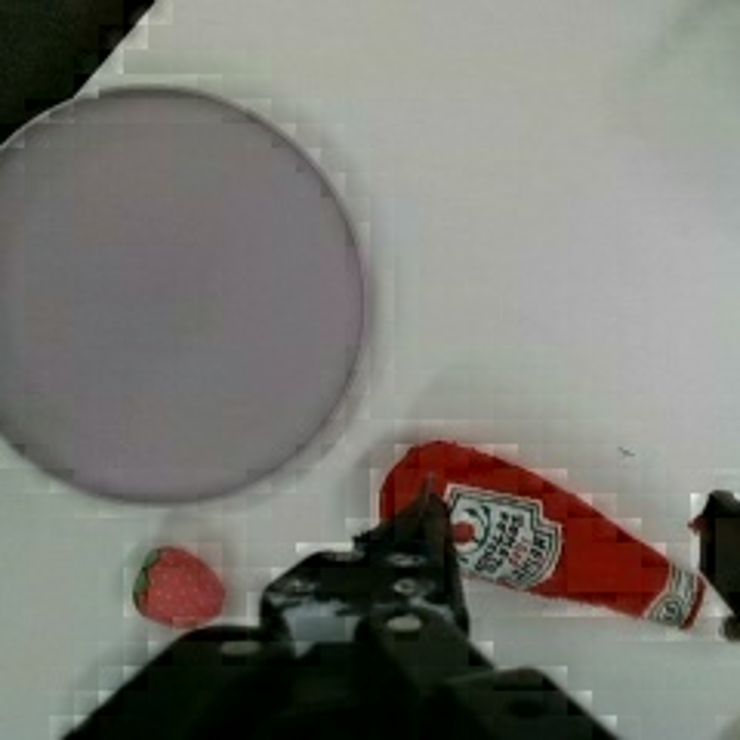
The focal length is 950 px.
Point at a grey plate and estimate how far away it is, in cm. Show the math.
Position in the image: (155, 294)
Endpoints: (157, 87), (157, 501)
Size in the image = 501 - 87 = 414 px
Real size ≈ 24.0 cm
Distance from the camera = focal length · real size / size in the image = 950 · 24.0 / 414 = 55.1 cm
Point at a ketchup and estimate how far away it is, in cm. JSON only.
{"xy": [538, 544], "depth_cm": 54.1}
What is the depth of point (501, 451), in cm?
58.6
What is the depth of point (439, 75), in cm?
58.9
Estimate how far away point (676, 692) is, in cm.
58.3
